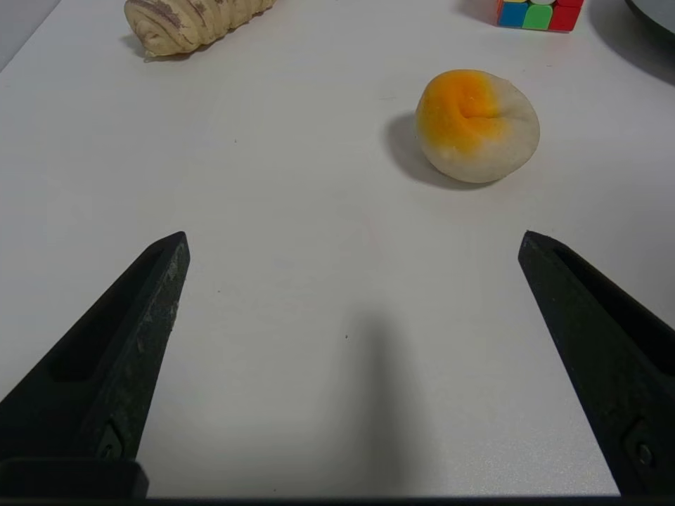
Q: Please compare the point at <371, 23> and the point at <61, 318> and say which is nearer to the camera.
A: Pretty sure it's the point at <61, 318>.
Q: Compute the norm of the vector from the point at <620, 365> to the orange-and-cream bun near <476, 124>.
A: The distance is about 16.3 centimetres.
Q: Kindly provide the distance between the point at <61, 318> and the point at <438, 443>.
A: Somewhere around 16.7 centimetres.
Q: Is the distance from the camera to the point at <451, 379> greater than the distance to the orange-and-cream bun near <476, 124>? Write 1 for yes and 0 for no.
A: 0
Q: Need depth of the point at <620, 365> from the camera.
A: I'd say 8.4 centimetres.
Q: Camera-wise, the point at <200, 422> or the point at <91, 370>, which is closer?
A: The point at <91, 370> sits closer.
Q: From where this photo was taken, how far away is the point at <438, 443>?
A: 16.7 centimetres from the camera.
